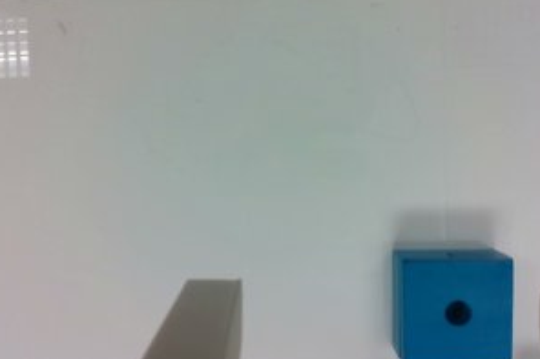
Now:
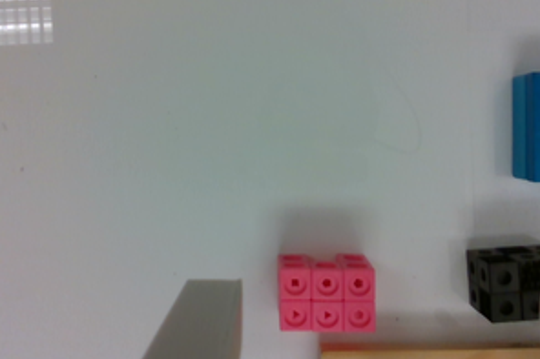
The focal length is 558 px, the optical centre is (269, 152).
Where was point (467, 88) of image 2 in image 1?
[349, 260]
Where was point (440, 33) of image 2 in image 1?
[322, 207]
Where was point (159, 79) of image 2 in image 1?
[46, 251]
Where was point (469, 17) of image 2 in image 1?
[350, 191]
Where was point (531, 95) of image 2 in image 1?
[402, 281]
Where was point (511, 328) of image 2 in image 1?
out of view
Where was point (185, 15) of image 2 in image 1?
[71, 189]
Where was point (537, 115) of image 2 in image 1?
[406, 301]
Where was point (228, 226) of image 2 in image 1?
out of view
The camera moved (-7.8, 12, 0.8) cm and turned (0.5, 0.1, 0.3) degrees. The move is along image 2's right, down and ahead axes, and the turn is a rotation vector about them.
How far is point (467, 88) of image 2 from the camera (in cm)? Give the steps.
In image 1: (349, 260)
Lens distortion: small
Corrected for the turn = (349, 260) rotated by (-0.5, -0.1, -0.3) degrees = (349, 265)
Parallax in y = 265 − 88 = 177 px
Pixels from centre = 265 − 152 = 113 px
Depth = (focal length × move down − pixels from centre × move ahead) / parallax = (558 × 12 − 113 × 0.8) / 177 = (6696 − 90.4) / 177 = 6605.6 / 177 = 37.3 cm
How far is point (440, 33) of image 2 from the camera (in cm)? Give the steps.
In image 1: (322, 207)
Lens distortion: small
Corrected for the turn = (322, 207) rotated by (-0.5, -0.1, -0.3) degrees = (321, 212)
Parallax in y = 212 − 33 = 179 px
Pixels from centre = 212 − 152 = 60 px
Depth = (focal length × move down − pixels from centre × move ahead) / parallax = (558 × 12 − 60 × 0.8) / 179 = (6696 − 48) / 179 = 6648 / 179 = 37.1 cm
